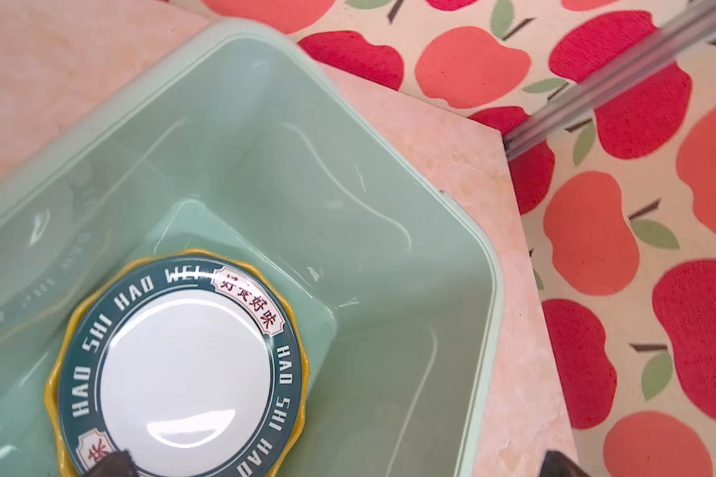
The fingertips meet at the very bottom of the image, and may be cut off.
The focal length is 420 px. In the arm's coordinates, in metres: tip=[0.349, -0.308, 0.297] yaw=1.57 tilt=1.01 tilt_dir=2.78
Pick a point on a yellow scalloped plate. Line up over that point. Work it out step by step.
Yellow scalloped plate: pixel (51, 388)
Going straight down, the gripper lands at: (143, 458)
Gap right in the image ≈ -0.068 m
Gap up in the image ≈ 0.040 m
Image right, in the arm's axes = (cos(yaw), sin(yaw)) = (cos(1.57), sin(1.57)) = (0.001, 1.000)
Image up, in the arm's axes = (-sin(yaw), cos(yaw)) = (-1.000, 0.001)
Move = gap right * image right + gap up * image up = -0.068 * (0.001, 1.000) + 0.040 * (-1.000, 0.001) = (-0.040, -0.068) m
New position = tip + move = (0.349, -0.308) + (-0.040, -0.068) = (0.309, -0.376) m
Length of the move = sqrt((-0.040)^2 + (-0.068)^2) = 0.079 m
Already lined up (within 0.02 m)? 0.079 >= 0.02, so no
